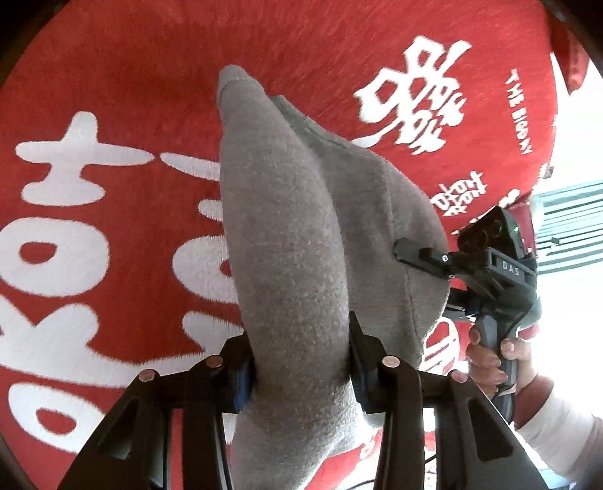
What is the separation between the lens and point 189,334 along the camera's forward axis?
16.4 cm

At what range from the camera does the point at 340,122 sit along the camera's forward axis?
253 mm

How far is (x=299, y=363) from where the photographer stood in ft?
0.280

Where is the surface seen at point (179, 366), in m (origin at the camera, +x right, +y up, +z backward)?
(-0.096, -0.086, -0.150)

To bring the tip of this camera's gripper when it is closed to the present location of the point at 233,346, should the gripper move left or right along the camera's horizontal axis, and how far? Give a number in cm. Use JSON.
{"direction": "left", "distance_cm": 2.8}

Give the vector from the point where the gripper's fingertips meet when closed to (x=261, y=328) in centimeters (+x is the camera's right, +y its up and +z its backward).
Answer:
(-1.6, 0.6, 4.2)

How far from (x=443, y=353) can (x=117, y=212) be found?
646 mm

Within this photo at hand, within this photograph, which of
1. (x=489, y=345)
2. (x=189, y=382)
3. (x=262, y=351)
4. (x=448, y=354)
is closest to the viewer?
(x=189, y=382)

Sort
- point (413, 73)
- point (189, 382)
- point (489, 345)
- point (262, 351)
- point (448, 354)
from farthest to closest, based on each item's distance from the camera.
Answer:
point (448, 354) > point (413, 73) > point (489, 345) > point (262, 351) > point (189, 382)

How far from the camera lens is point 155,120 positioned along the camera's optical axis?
16.4cm

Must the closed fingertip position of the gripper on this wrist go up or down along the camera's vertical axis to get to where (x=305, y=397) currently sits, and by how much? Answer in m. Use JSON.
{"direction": "down", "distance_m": 0.023}

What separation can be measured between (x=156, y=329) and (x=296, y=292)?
5.23 inches

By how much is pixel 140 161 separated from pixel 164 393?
0.685 ft

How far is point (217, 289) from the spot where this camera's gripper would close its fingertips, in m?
0.095

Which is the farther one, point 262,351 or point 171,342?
point 171,342

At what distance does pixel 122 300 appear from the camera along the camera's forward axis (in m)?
0.137

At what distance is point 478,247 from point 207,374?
26.2 centimetres

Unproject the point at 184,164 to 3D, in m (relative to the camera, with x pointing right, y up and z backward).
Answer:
(-0.120, 0.094, -0.201)

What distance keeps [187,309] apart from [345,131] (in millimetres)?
272

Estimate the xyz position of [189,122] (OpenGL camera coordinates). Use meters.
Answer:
(-0.112, 0.134, -0.183)

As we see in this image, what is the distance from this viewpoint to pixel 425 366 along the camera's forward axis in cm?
40.4

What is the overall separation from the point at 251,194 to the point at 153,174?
15.5cm

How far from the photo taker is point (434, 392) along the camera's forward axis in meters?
0.062

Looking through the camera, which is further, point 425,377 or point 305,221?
point 305,221

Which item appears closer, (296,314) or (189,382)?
(189,382)

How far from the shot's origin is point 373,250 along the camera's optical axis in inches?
6.49

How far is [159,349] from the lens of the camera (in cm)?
14.5
